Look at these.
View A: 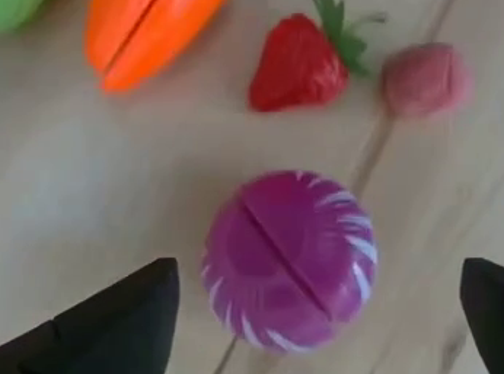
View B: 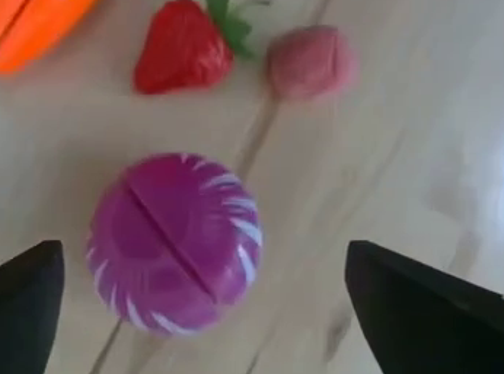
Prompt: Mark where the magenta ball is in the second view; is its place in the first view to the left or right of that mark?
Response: right

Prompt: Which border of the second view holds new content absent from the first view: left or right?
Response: right

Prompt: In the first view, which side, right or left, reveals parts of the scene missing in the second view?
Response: left

